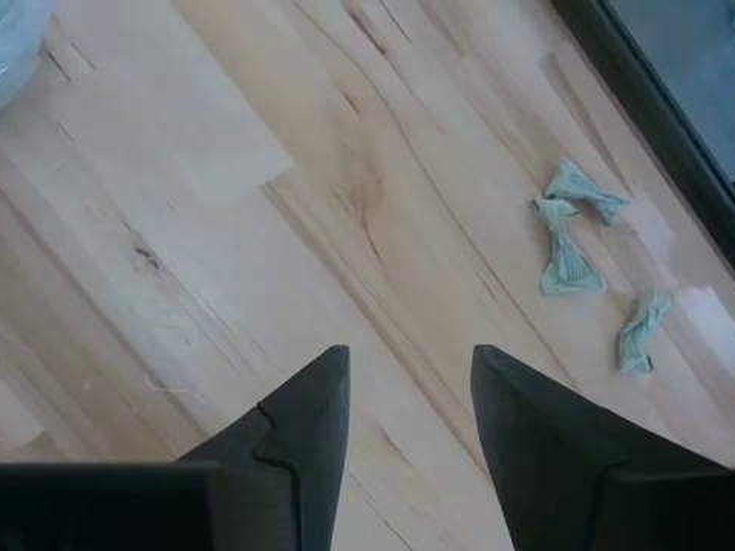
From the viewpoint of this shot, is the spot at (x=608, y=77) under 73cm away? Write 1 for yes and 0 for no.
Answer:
1
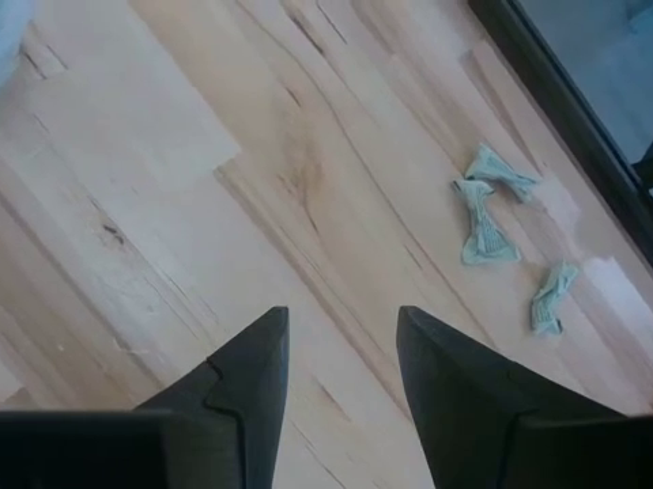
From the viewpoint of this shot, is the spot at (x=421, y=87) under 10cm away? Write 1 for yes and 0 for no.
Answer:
0
